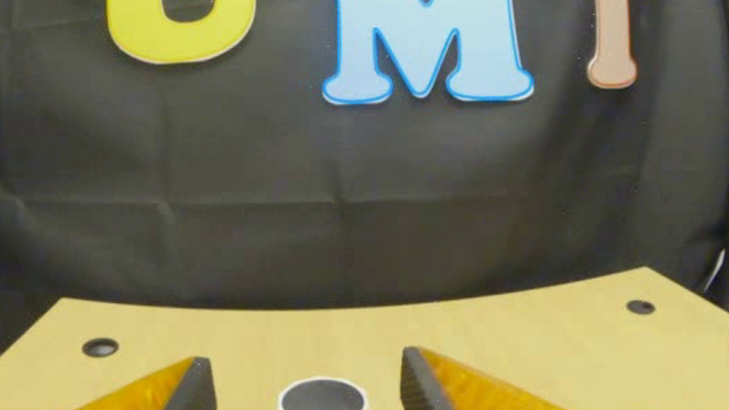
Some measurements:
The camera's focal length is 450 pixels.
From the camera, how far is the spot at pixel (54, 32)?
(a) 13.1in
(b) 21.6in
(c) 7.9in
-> b
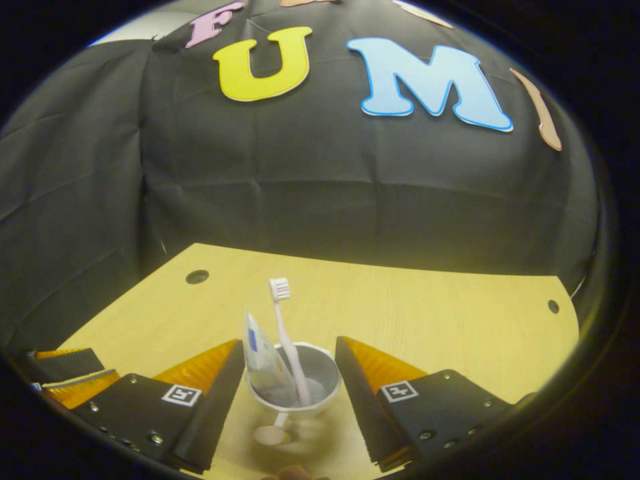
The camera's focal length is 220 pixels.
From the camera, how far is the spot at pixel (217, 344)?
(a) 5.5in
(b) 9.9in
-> b
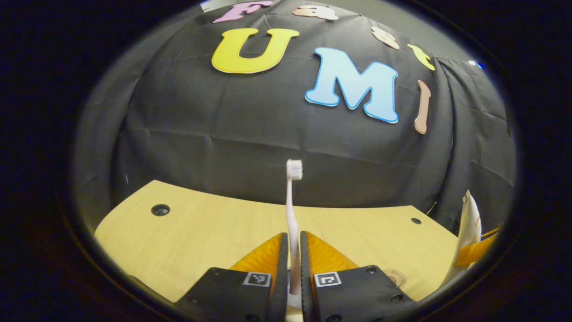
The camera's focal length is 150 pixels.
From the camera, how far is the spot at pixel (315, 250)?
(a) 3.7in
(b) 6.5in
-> a
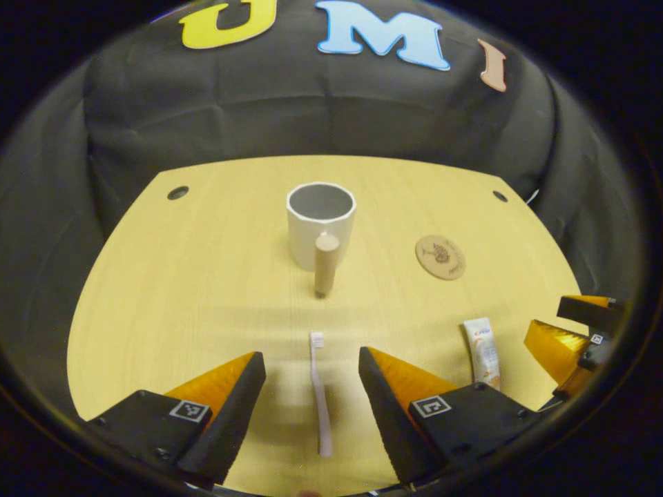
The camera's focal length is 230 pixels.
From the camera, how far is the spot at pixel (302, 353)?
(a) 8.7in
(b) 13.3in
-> a
